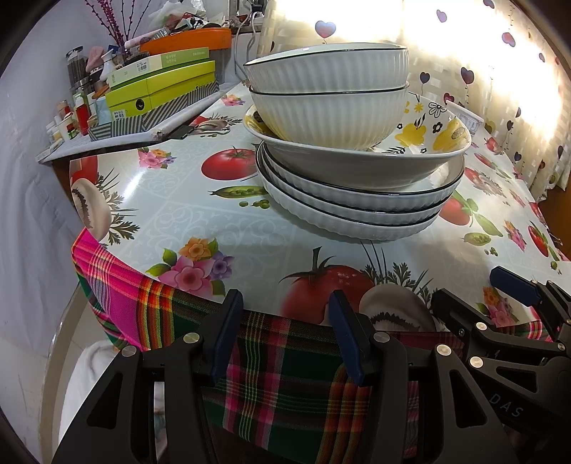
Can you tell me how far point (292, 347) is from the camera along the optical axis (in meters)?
0.114

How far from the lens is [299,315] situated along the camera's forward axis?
12.1 cm

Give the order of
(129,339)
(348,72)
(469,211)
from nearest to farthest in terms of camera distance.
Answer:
(348,72)
(129,339)
(469,211)

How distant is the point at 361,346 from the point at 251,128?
0.132 m

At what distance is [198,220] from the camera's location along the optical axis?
0.551ft

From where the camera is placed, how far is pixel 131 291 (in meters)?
0.130

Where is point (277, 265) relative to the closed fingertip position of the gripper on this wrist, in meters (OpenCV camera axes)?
(-0.004, -0.018, 0.013)

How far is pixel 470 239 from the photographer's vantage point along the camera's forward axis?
16.3cm

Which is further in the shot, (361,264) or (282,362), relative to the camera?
(361,264)

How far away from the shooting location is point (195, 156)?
0.780ft

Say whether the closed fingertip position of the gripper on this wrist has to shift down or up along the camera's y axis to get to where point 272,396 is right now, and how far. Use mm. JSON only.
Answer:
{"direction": "down", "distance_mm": 57}

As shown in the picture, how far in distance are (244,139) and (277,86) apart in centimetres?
17.9

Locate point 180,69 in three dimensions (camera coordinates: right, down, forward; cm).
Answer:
(-22.7, -37.2, 33.3)

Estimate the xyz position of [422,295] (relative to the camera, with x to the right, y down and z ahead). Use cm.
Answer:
(9.7, 3.9, 12.7)

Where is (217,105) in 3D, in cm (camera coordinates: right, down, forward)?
(-13.0, -26.3, 36.0)

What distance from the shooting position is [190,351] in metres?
0.068

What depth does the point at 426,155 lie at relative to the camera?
3.20 inches

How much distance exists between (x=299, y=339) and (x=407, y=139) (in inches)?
7.53

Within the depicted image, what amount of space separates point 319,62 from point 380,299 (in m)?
0.140

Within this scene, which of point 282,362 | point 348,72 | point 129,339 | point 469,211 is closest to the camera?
point 348,72

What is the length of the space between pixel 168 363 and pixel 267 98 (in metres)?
0.139

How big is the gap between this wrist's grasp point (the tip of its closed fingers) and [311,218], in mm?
53

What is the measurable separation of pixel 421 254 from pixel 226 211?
163 mm

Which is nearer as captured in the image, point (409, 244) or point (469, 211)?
point (409, 244)

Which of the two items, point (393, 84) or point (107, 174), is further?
point (107, 174)

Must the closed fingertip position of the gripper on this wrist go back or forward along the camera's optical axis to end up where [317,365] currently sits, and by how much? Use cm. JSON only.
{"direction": "back", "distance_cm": 2.1}

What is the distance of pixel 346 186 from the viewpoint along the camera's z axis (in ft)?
0.404
